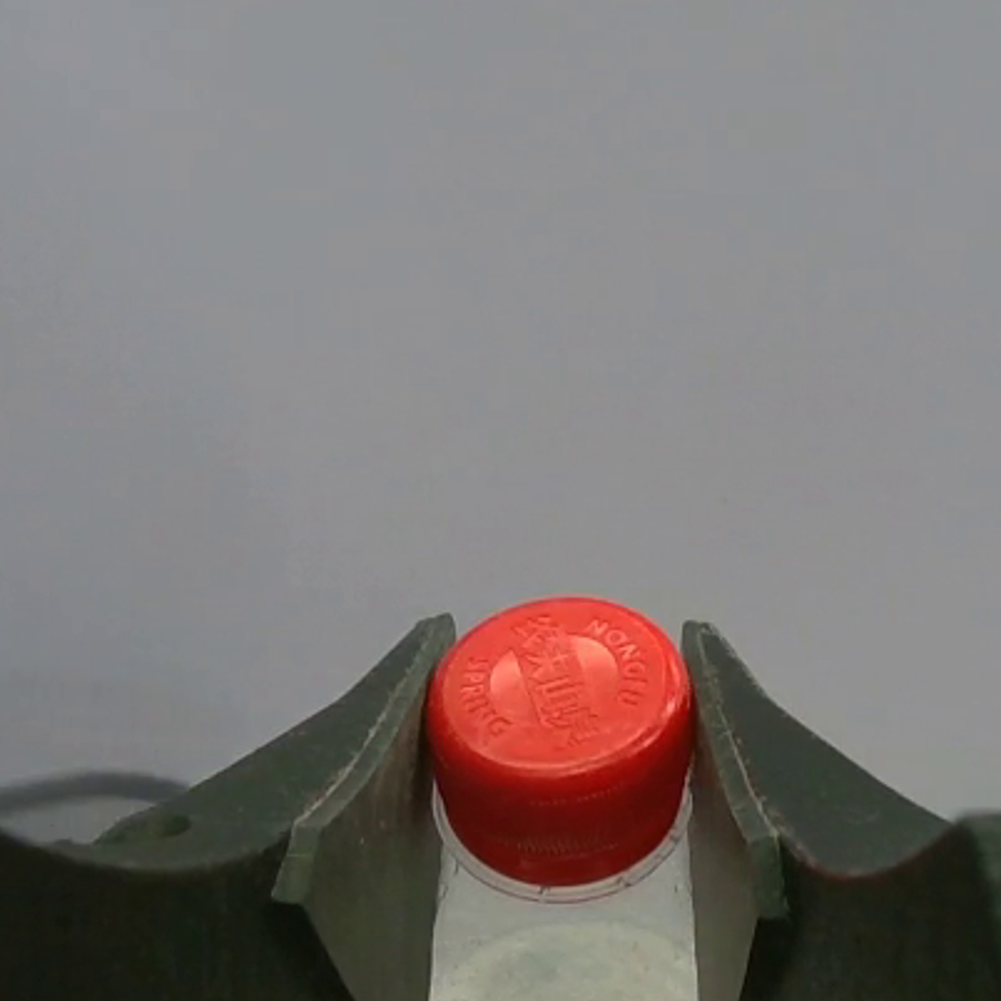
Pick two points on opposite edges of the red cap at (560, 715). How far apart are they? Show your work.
Real span ~ 3.5 cm
Edge pixels: (560, 598), (560, 885)
Span in the image = 885 - 598 = 287 px
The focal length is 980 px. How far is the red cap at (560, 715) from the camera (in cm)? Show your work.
Distance = focal length * real span / span in the image = 980 * 3.5 / 287 = 12.0 cm
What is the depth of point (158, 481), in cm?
60.1
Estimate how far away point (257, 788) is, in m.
0.084
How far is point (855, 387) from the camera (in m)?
0.599
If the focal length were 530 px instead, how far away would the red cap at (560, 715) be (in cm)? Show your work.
Distance = focal length * real span / span in the image = 530 * 3.5 / 287 = 6.5 cm
